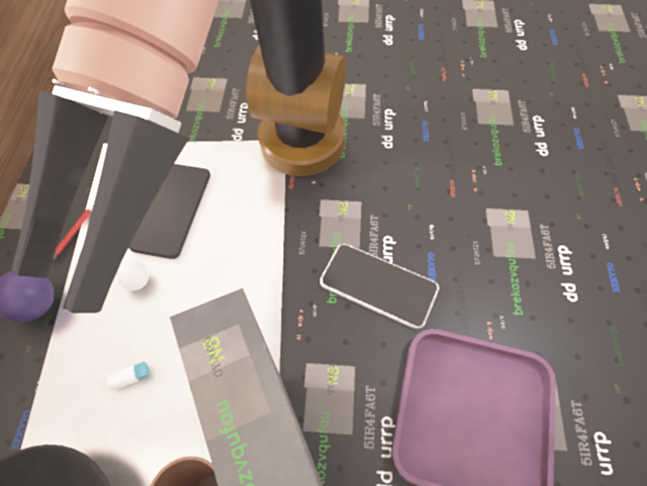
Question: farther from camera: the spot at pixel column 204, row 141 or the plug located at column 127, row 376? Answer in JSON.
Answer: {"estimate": "spot at pixel column 204, row 141"}

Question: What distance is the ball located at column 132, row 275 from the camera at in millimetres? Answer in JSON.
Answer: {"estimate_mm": 589}

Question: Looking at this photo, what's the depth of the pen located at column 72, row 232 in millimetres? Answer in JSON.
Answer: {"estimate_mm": 655}

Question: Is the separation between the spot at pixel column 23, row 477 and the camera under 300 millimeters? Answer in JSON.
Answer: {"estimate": false}

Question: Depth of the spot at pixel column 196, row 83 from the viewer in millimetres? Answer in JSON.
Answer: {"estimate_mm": 806}

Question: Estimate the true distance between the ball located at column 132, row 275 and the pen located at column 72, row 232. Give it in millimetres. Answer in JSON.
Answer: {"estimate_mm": 143}

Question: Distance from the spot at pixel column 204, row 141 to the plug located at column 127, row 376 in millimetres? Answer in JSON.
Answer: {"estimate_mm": 378}

